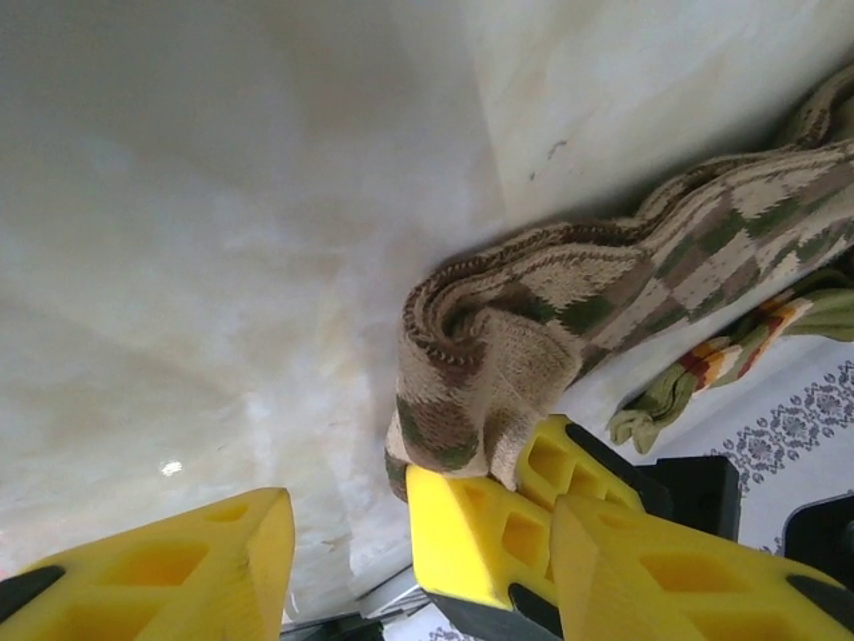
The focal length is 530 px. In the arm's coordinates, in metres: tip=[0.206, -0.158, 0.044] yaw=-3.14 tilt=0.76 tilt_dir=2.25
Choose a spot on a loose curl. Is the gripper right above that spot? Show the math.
Loose curl: pixel (467, 354)
Spot straight below the gripper: (341, 373)
Error right in the picture ≈ 0.018 m
Error up in the picture ≈ 0.019 m
Picture right, in the arm's axes = (cos(yaw), sin(yaw)) = (cos(-3.14), sin(-3.14)) = (-1.000, -0.002)
Picture up, in the arm's axes = (-sin(yaw), cos(yaw)) = (0.002, -1.000)
Move = error right × picture right + error up × picture up = 0.018 × (-1.000, -0.002) + 0.019 × (0.002, -1.000) = (-0.018, -0.019) m
Goal = tip + move = (0.206, -0.158) + (-0.018, -0.019) = (0.188, -0.177) m
Distance to move = √((-0.018)² + (-0.019)²) = 0.026 m
Lined up (within 0.02 m)? 0.026 ≥ 0.02, so no
